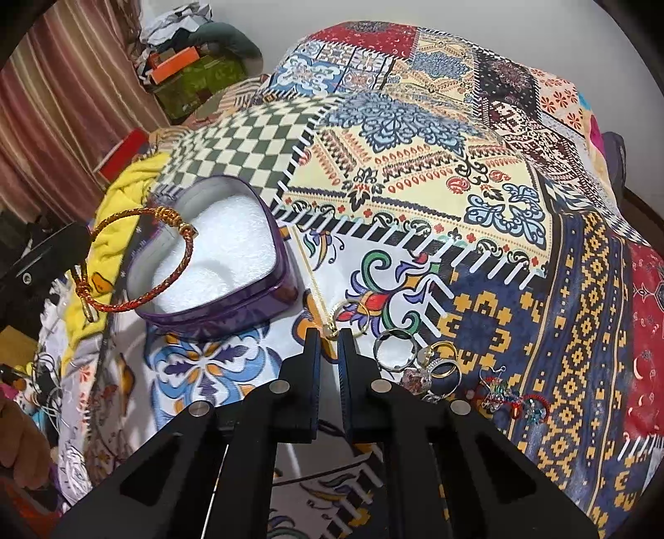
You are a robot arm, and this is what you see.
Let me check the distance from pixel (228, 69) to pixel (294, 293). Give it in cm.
About 169.3 cm.
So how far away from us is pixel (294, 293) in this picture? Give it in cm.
About 13.4 cm.
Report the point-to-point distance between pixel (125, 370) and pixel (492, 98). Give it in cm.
About 60.3 cm.
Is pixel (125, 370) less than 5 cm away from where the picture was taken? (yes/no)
No.
